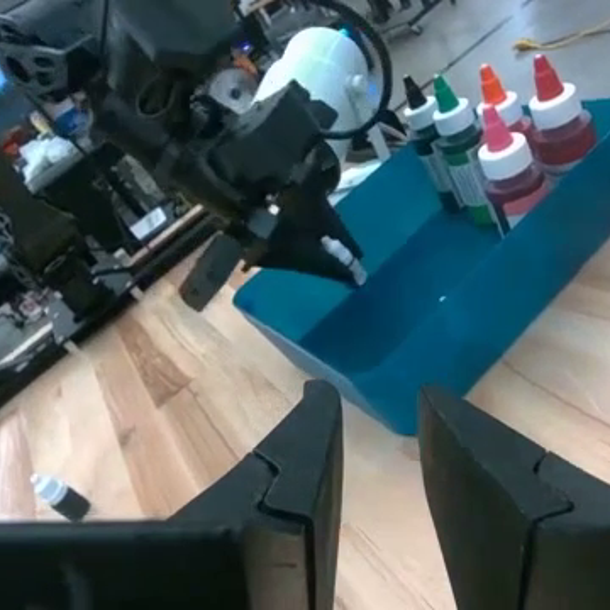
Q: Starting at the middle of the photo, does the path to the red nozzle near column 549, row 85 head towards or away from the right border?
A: Towards
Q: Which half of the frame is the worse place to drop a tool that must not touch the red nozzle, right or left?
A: Right
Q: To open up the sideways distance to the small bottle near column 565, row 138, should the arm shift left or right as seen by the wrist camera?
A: Left
